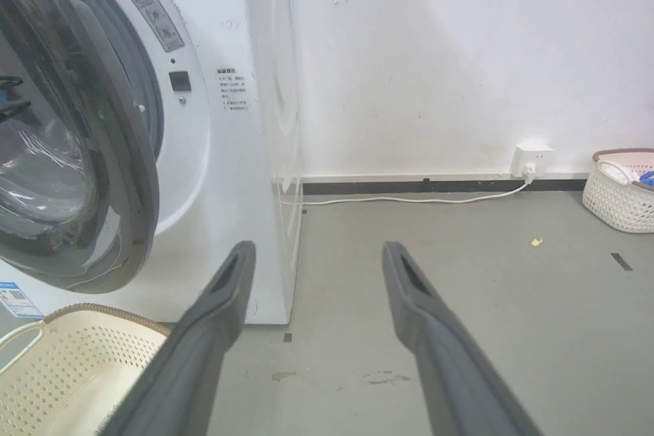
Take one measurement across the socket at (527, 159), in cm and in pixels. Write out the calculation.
Real span ≈ 11.3 cm
Edge pixels: (512, 159), (551, 160)
Apparent span = sqrt((551 - 512)^2 + (160 - 159)^2) = 39 px
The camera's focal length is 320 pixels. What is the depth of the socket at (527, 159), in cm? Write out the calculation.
Depth = focal length * real span / apparent span = 320 * 11.3 / 39 = 92.7 cm
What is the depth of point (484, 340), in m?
0.632
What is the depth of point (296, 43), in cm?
82.4
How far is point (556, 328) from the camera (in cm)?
64.5
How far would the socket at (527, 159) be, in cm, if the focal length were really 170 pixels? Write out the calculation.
Depth = focal length * real span / apparent span = 170 * 11.3 / 39 = 49.3 cm
